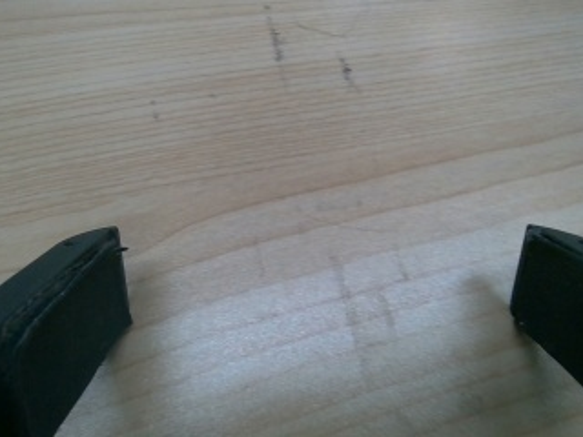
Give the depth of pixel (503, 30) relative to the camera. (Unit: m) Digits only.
0.144
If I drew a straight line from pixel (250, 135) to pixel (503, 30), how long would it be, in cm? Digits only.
10.1
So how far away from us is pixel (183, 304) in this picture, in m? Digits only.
0.098
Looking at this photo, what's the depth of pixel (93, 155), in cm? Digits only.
11.7
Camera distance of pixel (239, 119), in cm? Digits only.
12.4
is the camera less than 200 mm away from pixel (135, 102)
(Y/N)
Y.
